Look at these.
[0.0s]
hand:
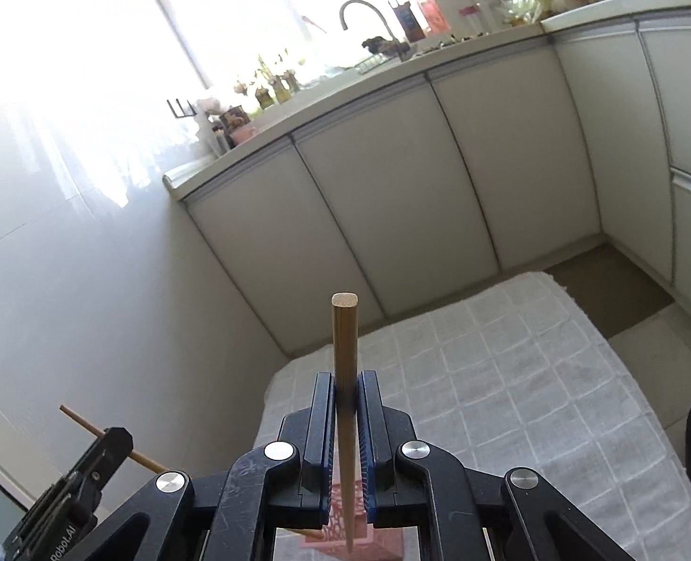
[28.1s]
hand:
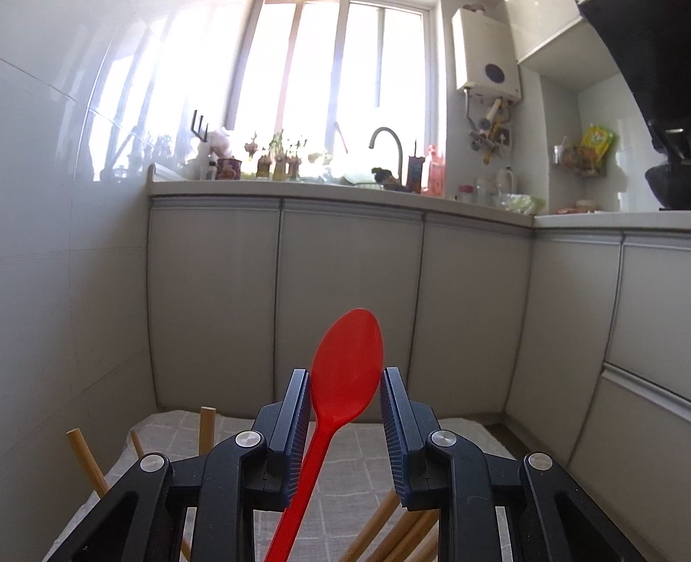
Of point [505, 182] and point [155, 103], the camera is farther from point [505, 182].
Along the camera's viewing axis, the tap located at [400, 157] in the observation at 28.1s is 120.0 centimetres out.
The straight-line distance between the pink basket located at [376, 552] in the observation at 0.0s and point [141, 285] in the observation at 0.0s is 71.2 centimetres.
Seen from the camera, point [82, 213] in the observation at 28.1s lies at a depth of 46.2 centimetres.
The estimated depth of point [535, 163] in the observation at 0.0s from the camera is 84.1 centimetres.
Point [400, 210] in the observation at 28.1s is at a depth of 84.5 centimetres.
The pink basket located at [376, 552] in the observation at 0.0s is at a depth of 26.8 centimetres.
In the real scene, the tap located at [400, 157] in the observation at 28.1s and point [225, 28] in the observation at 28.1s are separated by 98.7 centimetres, point to point.
